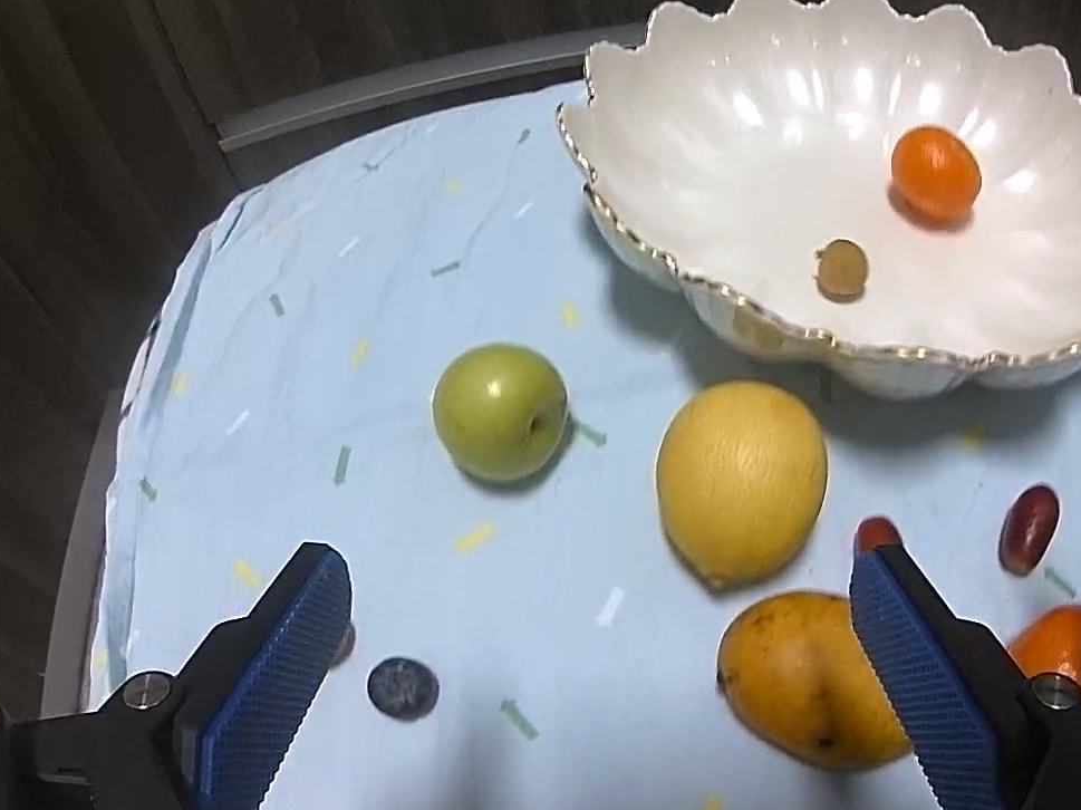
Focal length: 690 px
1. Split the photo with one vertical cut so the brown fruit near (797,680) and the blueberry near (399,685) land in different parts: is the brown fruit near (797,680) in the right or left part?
right
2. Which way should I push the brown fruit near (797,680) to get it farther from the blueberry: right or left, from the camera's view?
right
